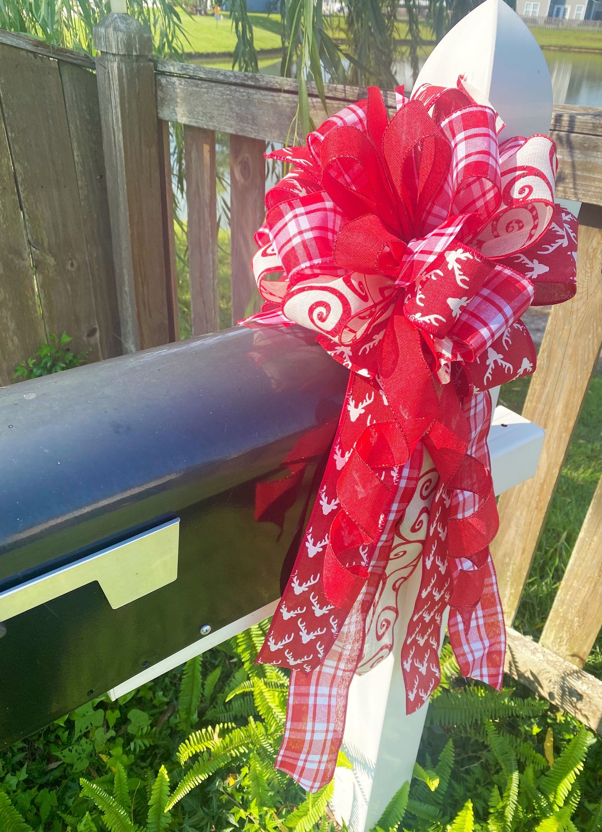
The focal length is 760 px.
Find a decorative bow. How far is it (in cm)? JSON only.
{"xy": [415, 358], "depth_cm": 59.5}
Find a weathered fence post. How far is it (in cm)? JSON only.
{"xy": [134, 179], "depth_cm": 151.0}
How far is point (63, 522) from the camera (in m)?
0.546
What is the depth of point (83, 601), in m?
0.573
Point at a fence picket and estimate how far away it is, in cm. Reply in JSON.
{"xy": [93, 198], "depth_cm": 160.1}
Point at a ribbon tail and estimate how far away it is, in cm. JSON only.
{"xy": [480, 635], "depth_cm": 78.3}
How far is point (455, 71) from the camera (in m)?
0.642
